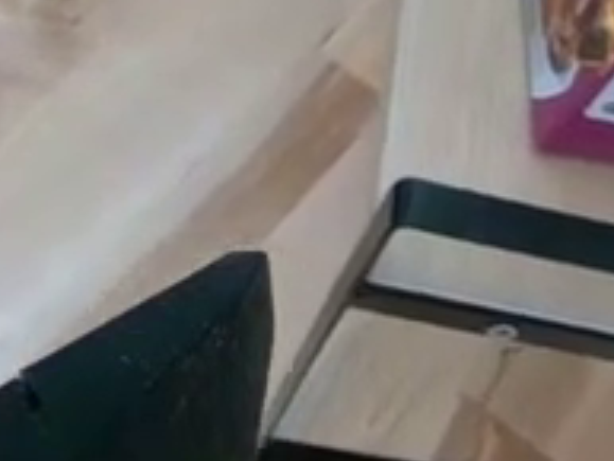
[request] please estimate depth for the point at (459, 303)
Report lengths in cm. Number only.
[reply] 23.0
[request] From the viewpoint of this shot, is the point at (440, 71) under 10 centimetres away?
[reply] No.
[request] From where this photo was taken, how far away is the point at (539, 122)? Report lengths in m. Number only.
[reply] 0.249
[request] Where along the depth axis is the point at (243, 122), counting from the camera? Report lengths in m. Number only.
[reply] 0.407
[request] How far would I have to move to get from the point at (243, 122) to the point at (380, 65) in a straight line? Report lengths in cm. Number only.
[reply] 6.9
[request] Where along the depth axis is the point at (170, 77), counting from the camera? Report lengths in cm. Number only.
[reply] 40.8
